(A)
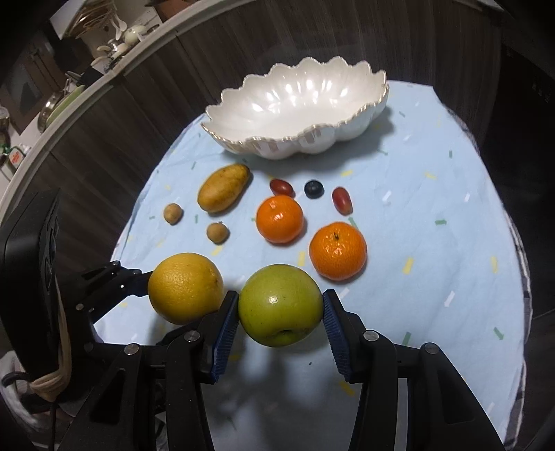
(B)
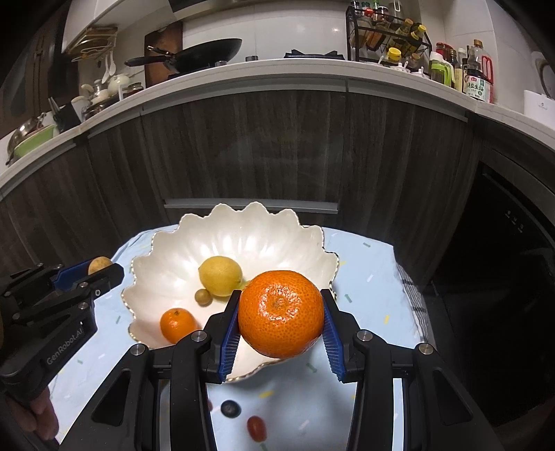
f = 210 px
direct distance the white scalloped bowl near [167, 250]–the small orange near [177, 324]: 14.4 cm
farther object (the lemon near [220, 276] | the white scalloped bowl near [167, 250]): the white scalloped bowl
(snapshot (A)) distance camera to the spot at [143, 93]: 61.8 cm
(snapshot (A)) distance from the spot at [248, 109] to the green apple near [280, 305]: 37.2 cm
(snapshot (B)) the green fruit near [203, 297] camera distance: 27.0 cm
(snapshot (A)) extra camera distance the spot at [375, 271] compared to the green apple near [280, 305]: 6.8 cm
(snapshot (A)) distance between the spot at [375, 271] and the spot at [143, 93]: 103.9 cm
